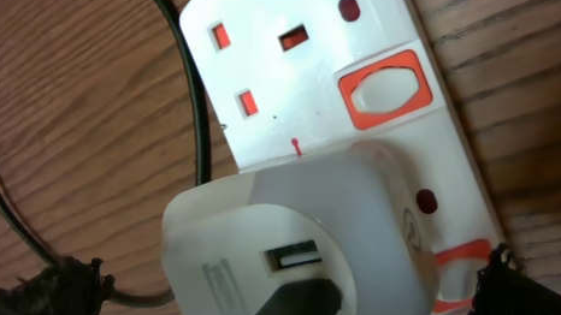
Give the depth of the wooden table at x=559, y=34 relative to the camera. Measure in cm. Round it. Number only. 10
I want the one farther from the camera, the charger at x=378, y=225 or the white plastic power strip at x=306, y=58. white plastic power strip
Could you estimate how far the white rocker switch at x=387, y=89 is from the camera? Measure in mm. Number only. 103
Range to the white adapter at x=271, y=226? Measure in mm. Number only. 84
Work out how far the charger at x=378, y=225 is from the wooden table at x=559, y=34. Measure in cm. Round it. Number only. 8
